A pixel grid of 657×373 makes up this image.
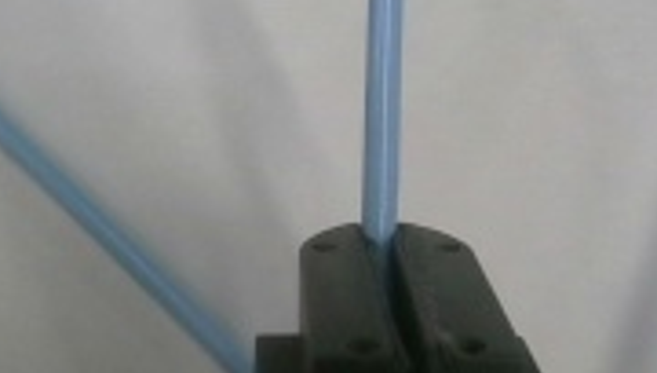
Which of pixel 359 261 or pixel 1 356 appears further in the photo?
pixel 1 356

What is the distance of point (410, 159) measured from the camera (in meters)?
0.16

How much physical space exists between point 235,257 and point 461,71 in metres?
0.06

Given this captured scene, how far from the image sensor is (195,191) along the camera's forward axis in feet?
0.53

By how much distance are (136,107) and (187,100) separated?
0.034 feet

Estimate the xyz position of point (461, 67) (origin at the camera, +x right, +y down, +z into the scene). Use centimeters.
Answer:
(2.7, -2.4, 16.6)

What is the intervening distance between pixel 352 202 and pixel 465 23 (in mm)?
44

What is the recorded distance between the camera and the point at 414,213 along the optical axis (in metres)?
0.16

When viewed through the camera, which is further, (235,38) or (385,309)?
(235,38)

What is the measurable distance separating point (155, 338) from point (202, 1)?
0.227 ft

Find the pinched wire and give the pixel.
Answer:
[381, 56]

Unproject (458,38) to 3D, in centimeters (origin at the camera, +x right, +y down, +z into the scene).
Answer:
(2.6, -3.0, 16.7)

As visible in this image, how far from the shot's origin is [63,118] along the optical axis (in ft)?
0.53

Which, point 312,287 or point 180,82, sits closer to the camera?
point 312,287

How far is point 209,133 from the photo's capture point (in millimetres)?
163

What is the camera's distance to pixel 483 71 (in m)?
0.17

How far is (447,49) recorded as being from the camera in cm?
16.7

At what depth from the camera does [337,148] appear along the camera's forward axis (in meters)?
0.16
